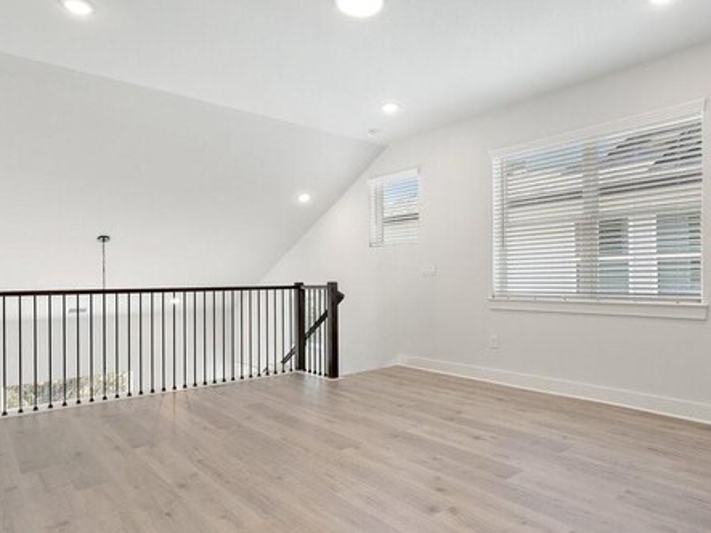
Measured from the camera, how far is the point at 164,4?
2.90 m

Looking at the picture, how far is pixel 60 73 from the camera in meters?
3.83

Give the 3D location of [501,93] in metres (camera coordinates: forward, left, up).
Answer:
(4.24, -1.27, 1.49)

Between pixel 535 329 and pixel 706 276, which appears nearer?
pixel 706 276

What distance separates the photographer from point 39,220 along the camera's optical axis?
5295 millimetres

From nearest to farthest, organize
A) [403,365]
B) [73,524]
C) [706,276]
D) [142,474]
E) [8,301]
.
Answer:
[73,524] < [142,474] < [706,276] < [403,365] < [8,301]

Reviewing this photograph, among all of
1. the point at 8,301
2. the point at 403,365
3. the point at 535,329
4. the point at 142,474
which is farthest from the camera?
the point at 8,301

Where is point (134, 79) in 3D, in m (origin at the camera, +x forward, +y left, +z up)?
(3.99, 1.73, 1.46)

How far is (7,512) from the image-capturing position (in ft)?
7.39

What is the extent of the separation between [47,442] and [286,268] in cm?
472

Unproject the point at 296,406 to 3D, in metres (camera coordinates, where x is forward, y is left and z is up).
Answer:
(3.95, 0.46, -1.12)

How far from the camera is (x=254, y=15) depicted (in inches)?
119

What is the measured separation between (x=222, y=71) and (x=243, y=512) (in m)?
3.08

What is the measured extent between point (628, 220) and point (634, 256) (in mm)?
275

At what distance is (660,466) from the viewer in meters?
2.58

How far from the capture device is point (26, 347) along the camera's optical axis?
731cm

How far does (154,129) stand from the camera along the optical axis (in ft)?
15.2

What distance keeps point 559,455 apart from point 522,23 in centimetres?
261

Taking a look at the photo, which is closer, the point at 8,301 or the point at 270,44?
the point at 270,44

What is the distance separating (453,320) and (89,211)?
4004mm

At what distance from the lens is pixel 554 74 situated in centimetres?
382

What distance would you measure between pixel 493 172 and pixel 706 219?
185cm

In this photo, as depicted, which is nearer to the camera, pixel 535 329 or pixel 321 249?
pixel 535 329
